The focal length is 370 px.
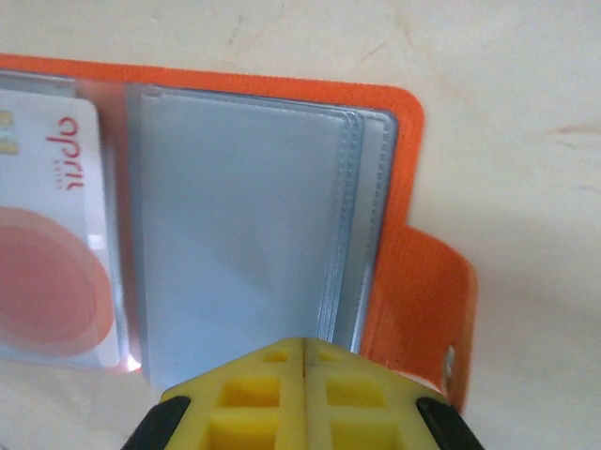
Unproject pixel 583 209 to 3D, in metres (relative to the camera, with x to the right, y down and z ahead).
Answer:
(0.057, -0.003, 0.073)

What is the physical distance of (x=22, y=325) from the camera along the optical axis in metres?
0.129

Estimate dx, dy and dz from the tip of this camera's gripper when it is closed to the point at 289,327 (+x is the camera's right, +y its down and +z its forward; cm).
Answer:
(-0.4, -0.4, 1.1)

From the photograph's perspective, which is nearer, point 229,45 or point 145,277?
point 229,45

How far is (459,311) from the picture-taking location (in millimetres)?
87

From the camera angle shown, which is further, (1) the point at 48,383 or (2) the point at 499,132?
(1) the point at 48,383

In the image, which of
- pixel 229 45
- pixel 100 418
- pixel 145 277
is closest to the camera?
pixel 229 45

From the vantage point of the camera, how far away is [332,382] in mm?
71

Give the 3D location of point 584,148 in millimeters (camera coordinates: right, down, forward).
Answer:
(55, -15, 70)

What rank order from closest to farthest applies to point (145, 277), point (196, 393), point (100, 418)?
point (196, 393) < point (145, 277) < point (100, 418)

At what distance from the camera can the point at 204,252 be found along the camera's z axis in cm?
10.6

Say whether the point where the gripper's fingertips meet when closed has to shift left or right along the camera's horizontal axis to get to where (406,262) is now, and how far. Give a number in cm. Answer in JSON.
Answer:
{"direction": "right", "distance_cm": 2.5}

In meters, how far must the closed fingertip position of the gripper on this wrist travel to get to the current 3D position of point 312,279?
0.020

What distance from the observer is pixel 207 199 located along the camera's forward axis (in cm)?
10.1

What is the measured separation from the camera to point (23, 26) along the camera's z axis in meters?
0.113

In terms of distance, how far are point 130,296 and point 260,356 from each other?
0.059 metres

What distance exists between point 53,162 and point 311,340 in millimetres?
89

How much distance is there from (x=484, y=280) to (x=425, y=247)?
0.015m

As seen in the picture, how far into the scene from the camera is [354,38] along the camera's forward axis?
8.0cm

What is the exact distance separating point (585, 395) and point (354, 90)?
87mm

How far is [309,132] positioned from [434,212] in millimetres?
35

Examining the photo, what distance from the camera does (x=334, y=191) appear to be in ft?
0.296

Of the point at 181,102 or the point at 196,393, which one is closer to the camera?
the point at 196,393

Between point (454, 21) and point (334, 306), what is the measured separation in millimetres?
71

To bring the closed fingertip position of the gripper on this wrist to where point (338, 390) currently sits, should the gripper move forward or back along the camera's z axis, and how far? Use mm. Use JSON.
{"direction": "back", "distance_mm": 21}

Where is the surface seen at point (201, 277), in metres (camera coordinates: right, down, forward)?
(-0.029, 0.015, 0.108)

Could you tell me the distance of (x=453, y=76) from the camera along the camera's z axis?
0.075 meters
